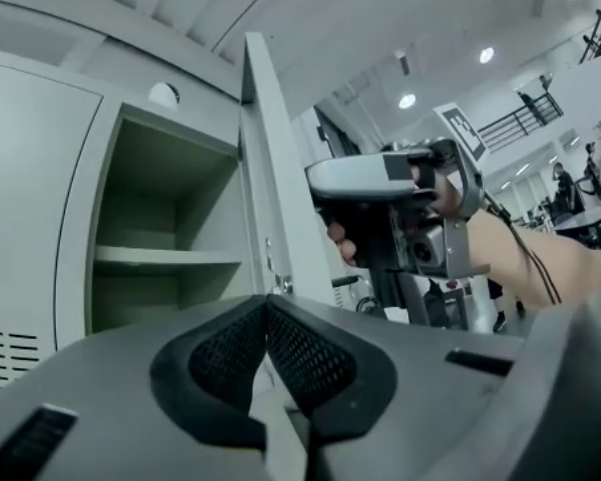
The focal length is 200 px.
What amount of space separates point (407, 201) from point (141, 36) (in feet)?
4.41

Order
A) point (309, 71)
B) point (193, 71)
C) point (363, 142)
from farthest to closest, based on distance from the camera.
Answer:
point (363, 142) > point (309, 71) > point (193, 71)

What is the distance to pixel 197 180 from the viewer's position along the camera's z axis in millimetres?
467

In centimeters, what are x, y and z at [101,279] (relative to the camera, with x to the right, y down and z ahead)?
(-52.5, 13.8, 39.9)

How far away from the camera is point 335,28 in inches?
33.56

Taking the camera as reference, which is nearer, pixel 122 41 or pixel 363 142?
pixel 122 41

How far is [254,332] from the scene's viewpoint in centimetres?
10.4

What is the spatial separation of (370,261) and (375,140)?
7.03 metres

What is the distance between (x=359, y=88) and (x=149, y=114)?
16.789 ft

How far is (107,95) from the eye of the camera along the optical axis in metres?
0.16

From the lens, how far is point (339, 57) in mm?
934

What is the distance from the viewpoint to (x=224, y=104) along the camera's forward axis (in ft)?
3.39

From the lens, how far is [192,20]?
0.61 m

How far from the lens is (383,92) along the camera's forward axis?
13.280ft

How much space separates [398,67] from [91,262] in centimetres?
554.7

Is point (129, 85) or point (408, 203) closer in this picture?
point (408, 203)

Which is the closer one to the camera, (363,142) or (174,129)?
(174,129)

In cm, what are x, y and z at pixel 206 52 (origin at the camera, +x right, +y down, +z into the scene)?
(-55.3, -116.0, 81.8)

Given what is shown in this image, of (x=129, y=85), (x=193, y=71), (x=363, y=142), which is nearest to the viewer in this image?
(x=129, y=85)

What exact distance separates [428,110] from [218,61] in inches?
254.62

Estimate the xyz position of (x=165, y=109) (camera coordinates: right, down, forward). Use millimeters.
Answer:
(-231, -221, 250)

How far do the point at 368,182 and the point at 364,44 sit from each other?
1375 mm

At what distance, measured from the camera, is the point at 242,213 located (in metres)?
0.40
